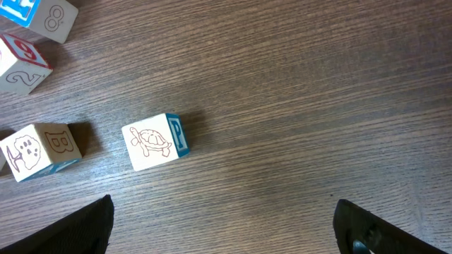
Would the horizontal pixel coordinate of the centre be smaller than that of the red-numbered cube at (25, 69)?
no

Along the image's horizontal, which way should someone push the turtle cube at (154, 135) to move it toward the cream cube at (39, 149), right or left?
left

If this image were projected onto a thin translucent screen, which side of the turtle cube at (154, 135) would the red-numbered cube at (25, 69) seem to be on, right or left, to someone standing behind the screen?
right

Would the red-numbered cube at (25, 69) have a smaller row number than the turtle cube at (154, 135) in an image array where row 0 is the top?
yes

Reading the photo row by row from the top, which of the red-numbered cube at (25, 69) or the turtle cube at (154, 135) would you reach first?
the red-numbered cube

